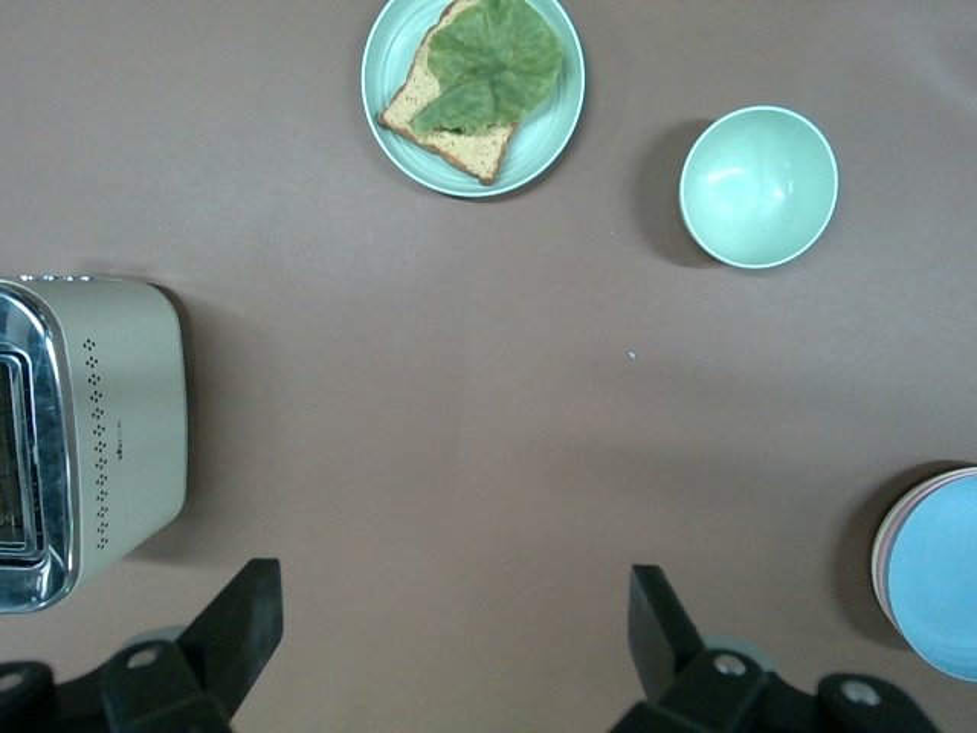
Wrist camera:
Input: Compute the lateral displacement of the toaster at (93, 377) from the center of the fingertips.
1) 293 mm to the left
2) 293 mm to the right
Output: 1
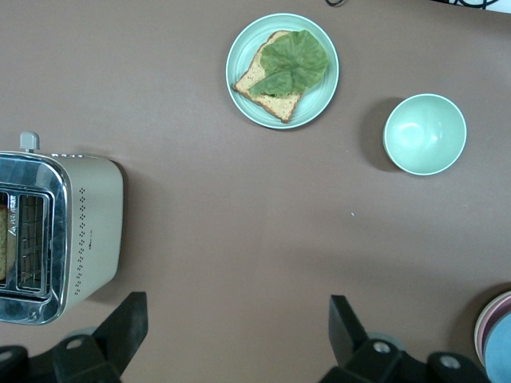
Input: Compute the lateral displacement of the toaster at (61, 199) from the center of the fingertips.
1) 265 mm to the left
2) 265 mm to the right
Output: 1
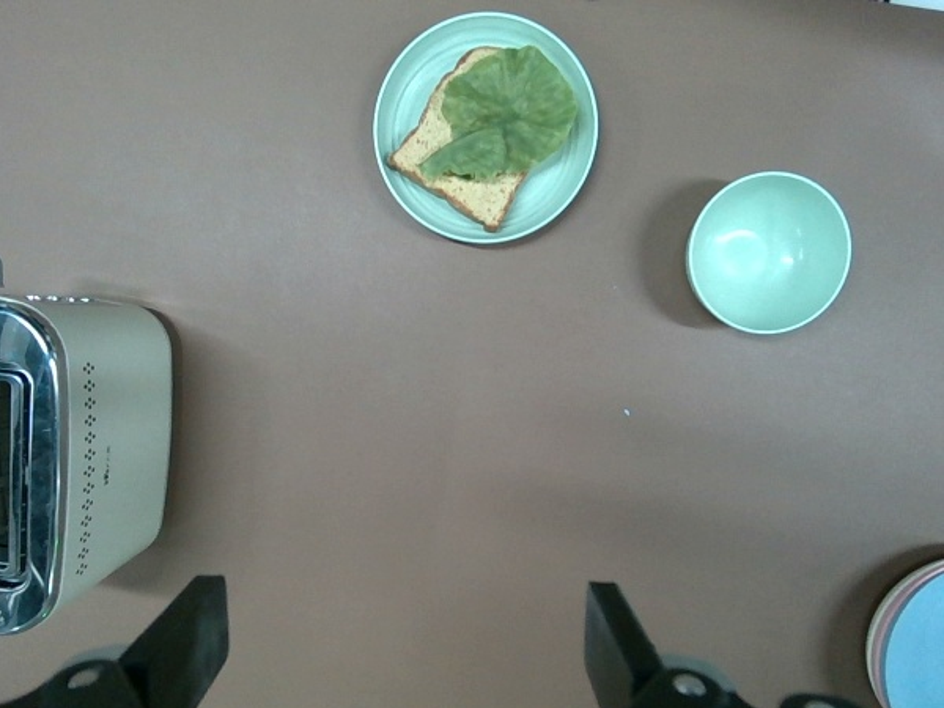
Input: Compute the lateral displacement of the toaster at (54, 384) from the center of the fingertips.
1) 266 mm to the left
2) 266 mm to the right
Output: 1
